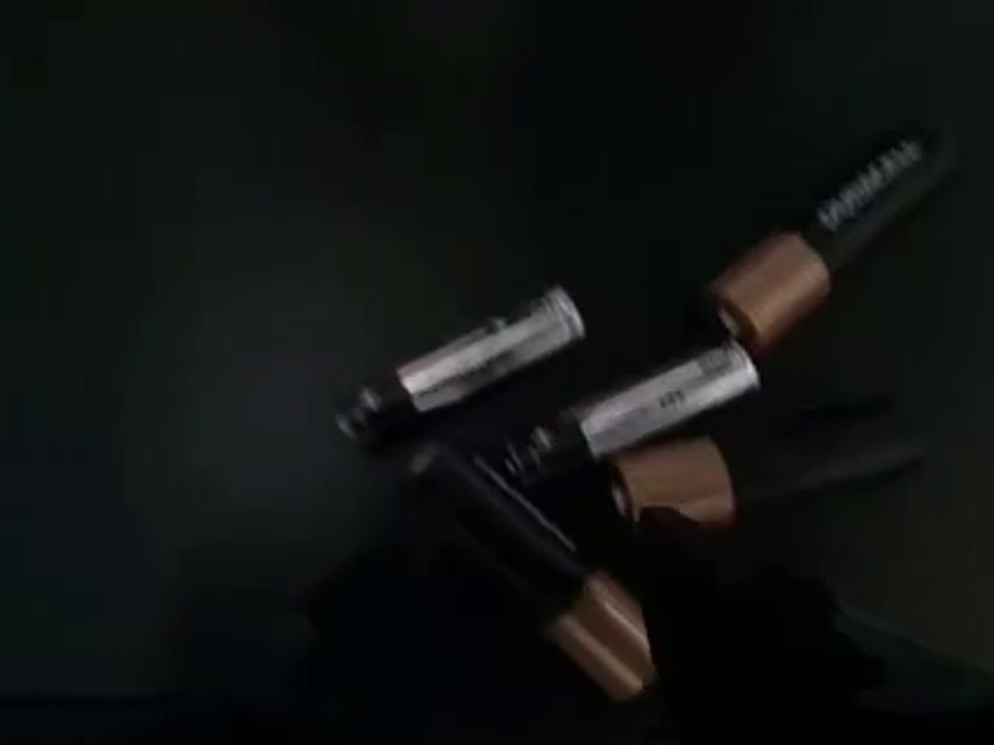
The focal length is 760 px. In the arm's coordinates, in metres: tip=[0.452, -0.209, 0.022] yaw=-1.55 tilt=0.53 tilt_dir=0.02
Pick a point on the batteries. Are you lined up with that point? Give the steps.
Batteries: at (678, 480)
Spot straight below the gripper: (528, 534)
Offset right in the picture ≈ 0.024 m
Offset up in the picture ≈ 0.008 m
Picture right, in the arm's axes = (cos(yaw), sin(yaw)) = (cos(-1.55), sin(-1.55)) = (0.021, -1.000)
Picture up, in the arm's axes = (-sin(yaw), cos(yaw)) = (1.000, 0.021)
Move = offset right × picture right + offset up × picture up = 0.024 × (0.021, -1.000) + 0.008 × (1.000, 0.021) = (0.009, -0.024) m
Target = tip + move = (0.452, -0.209) + (0.009, -0.024) = (0.461, -0.233) m
Distance to move = √(0.009² + (-0.024)²) = 0.026 m
Lined up (within 0.02 m)? 0.026 ≥ 0.02, so no
